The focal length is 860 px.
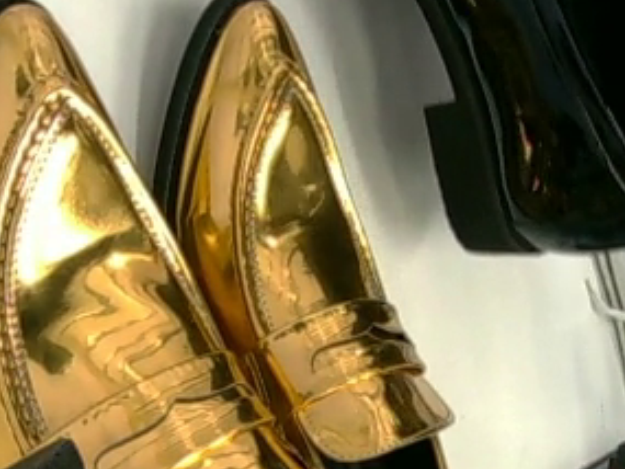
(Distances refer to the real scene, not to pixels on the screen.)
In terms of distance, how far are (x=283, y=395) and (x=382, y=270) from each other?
0.494ft

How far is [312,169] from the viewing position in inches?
13.57

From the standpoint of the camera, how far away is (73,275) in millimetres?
272

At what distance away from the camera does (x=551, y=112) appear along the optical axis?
0.358 m

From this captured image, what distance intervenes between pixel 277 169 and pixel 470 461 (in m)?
0.242

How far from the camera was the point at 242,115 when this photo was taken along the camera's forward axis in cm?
33.3

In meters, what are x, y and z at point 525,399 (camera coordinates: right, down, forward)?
(0.135, 0.105, 0.532)

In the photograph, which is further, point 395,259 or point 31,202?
point 395,259

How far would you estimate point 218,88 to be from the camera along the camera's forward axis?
33.5 cm

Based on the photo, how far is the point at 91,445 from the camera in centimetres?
25.5

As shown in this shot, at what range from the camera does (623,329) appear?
0.621 meters

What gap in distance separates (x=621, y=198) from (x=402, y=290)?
0.133 meters

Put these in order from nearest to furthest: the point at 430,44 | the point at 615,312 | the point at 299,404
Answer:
1. the point at 299,404
2. the point at 430,44
3. the point at 615,312

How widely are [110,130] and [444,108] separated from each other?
0.591 feet

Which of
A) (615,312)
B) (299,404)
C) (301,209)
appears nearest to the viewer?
(299,404)

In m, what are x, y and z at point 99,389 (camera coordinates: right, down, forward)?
(-0.065, 0.047, 0.263)

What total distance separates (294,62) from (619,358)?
0.400 m

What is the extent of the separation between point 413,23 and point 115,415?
0.297m

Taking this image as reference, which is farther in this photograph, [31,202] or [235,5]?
[235,5]

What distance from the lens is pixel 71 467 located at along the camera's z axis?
13.8 centimetres

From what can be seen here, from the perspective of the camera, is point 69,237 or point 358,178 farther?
point 358,178

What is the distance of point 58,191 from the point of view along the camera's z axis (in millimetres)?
273

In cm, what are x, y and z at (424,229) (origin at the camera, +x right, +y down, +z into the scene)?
(6.1, -0.2, 46.9)
